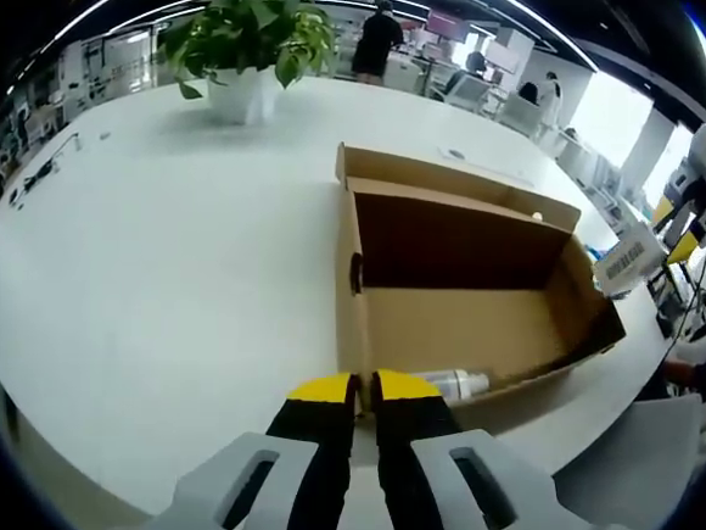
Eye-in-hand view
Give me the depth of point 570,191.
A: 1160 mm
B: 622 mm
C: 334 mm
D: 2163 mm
B
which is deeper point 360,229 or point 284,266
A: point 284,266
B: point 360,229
A
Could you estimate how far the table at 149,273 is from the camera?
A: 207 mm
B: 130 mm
A
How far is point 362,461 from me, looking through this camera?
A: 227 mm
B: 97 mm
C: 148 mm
C
